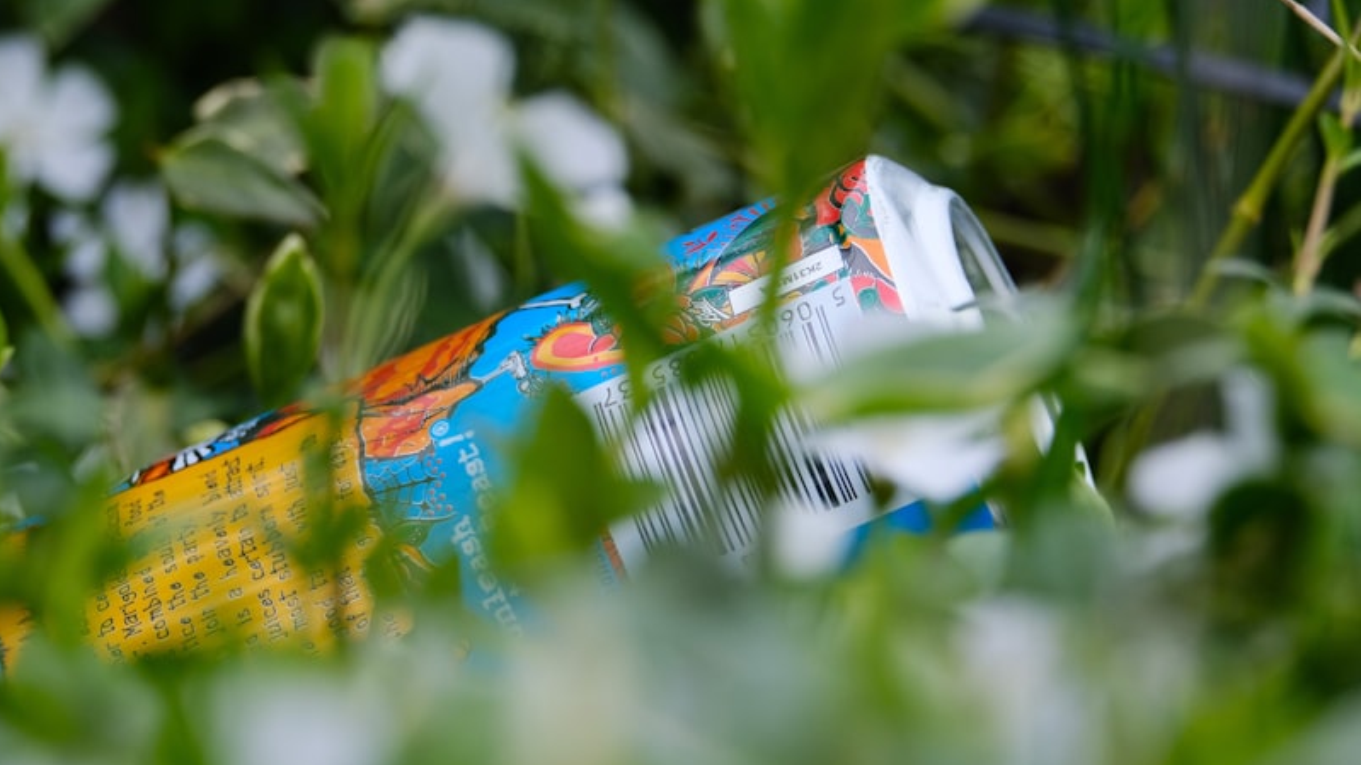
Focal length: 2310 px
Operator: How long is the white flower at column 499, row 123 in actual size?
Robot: 4.6 centimeters
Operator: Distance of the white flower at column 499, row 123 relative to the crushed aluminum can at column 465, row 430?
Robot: 6.3 centimeters
